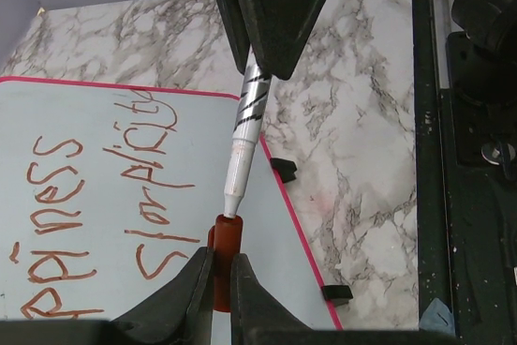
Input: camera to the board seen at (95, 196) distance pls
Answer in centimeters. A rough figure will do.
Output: Its depth is about 31 cm.
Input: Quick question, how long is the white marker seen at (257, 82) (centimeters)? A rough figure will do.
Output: Roughly 6 cm at its longest.
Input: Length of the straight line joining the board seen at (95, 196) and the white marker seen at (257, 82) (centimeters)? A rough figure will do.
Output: 22 cm or so.
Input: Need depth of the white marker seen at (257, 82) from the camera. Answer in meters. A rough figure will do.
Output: 0.13 m, roughly.
